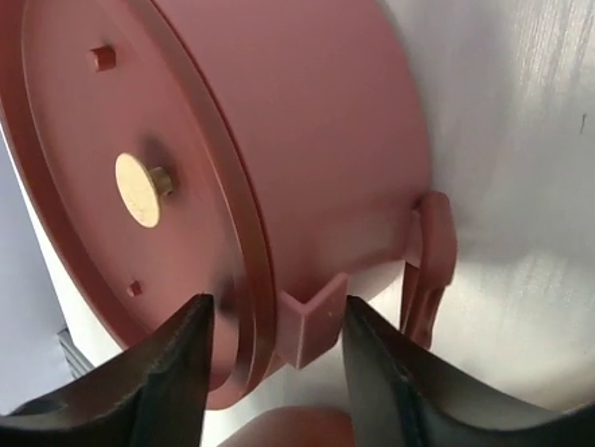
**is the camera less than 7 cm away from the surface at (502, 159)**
no

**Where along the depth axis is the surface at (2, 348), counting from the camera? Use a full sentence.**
From the viewpoint of this photo, the surface at (2, 348) is 59.2 cm away.

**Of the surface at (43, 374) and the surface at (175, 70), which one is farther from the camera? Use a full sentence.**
Between the surface at (175, 70) and the surface at (43, 374), the greater distance from the camera belongs to the surface at (43, 374).

